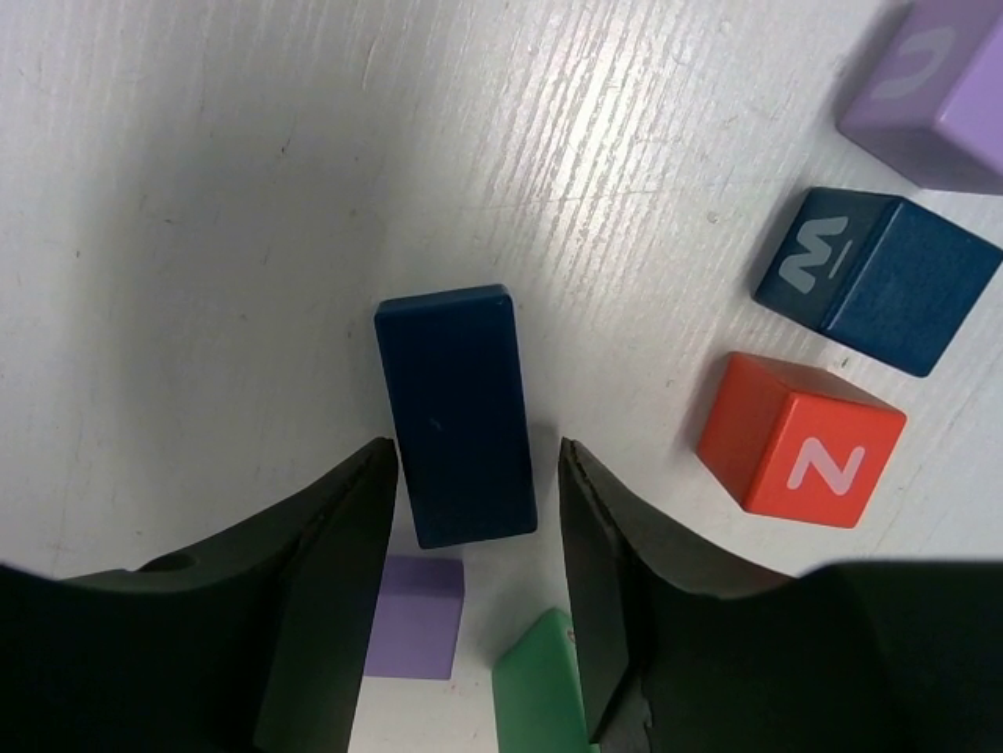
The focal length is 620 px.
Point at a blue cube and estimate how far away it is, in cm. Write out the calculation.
Position in the image: (878, 280)
Edges: (845, 343), (914, 204)
Span in the image = sqrt((914 - 845)^2 + (343 - 204)^2) = 155 px
Real span ≈ 2.9 cm
Depth = focal length * real span / span in the image = 620 * 2.9 / 155 = 11.6 cm
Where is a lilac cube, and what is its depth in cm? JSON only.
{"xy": [941, 88], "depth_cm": 11.1}
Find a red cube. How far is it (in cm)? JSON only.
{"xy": [798, 436], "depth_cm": 13.0}
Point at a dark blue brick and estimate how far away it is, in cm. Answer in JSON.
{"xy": [459, 416], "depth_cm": 13.8}
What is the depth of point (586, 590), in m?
0.103
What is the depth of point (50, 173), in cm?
12.6
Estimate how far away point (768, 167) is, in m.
0.139
